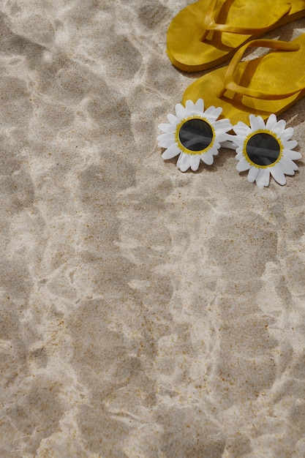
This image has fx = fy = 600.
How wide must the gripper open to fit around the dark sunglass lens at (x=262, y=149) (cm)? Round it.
Maybe 4 centimeters.
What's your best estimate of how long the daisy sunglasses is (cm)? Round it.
Roughly 16 centimeters at its longest.
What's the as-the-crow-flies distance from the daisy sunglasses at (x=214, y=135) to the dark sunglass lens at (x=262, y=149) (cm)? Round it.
Straight line: 6 centimeters.
